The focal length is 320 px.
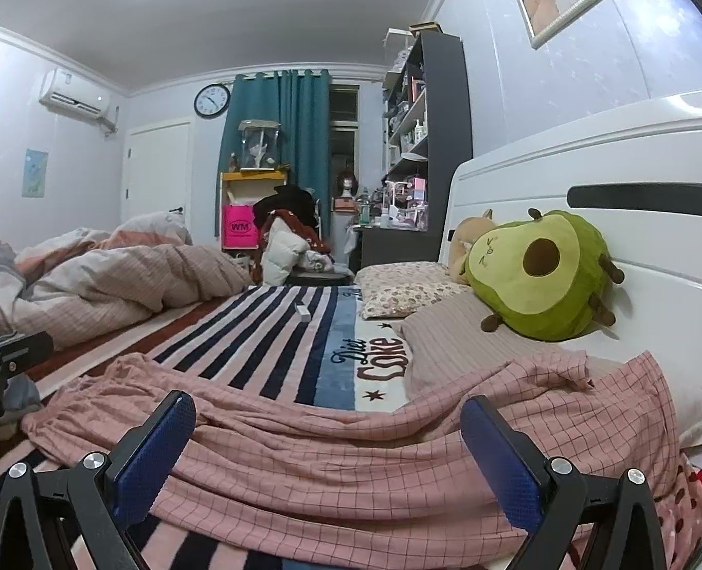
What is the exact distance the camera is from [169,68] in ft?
7.793

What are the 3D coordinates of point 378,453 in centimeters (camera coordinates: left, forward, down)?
(-3.2, 30.3, 17.8)

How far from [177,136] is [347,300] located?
3.014m

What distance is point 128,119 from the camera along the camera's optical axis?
2.692 metres

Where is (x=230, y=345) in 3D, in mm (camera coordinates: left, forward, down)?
(292, 718, 146)

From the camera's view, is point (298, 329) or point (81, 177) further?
point (81, 177)

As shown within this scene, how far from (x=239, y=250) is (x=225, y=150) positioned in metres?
1.050

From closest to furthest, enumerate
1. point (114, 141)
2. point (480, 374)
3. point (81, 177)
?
point (480, 374) < point (81, 177) < point (114, 141)

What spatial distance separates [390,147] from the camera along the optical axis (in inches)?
93.59

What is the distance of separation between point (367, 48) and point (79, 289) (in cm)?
305.3

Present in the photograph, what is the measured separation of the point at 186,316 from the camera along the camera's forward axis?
2.986 ft

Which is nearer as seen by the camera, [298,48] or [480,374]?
[480,374]

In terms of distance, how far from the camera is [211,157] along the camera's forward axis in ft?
9.535

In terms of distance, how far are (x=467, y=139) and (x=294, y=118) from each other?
76.84 inches

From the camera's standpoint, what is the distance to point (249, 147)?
2753 millimetres

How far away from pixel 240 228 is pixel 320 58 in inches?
77.33

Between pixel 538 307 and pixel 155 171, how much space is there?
12.059 ft

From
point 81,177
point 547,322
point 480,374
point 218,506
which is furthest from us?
point 81,177

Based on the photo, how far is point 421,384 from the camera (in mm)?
496

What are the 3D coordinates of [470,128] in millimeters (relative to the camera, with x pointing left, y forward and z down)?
(-659, 1480, -848)

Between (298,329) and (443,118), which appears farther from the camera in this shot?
(443,118)

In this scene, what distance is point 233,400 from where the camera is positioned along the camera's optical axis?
0.440m

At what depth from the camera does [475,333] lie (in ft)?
1.923
